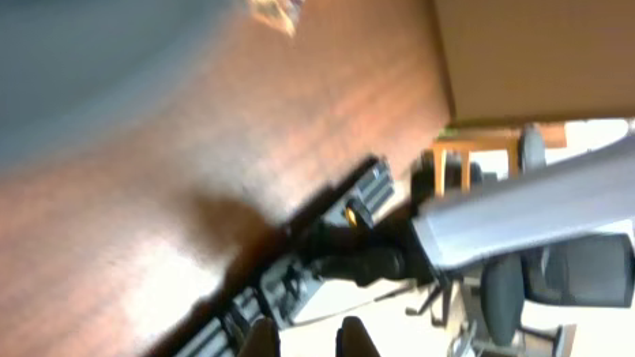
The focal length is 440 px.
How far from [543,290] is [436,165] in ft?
3.52

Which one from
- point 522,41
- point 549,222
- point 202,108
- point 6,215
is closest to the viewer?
point 6,215

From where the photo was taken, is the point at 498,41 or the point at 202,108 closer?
the point at 202,108

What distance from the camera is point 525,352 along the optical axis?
2.74m

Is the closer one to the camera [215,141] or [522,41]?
[215,141]

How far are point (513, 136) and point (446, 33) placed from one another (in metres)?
1.30

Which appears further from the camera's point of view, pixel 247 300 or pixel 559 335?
pixel 559 335

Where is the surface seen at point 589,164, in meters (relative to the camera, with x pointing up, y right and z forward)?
(0.010, 0.193, 0.307)

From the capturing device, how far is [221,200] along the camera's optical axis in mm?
429

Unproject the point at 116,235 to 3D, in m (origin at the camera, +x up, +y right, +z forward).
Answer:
(-0.044, -0.156, 0.347)

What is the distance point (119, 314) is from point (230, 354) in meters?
0.11

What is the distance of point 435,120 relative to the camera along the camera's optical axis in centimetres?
83.1

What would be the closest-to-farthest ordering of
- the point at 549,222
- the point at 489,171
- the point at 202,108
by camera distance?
the point at 549,222
the point at 202,108
the point at 489,171

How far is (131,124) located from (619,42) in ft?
2.46

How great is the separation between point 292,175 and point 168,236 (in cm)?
17.1

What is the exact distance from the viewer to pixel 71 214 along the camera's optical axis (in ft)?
1.05

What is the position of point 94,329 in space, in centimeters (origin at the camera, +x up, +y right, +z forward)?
(-11.3, -16.6, 33.2)

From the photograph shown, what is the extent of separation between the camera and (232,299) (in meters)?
0.44

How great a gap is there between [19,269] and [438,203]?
1.065ft

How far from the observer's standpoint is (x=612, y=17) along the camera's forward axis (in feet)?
2.28

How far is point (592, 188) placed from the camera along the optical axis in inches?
11.93

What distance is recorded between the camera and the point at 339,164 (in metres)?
0.58

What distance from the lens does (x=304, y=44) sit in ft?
1.75
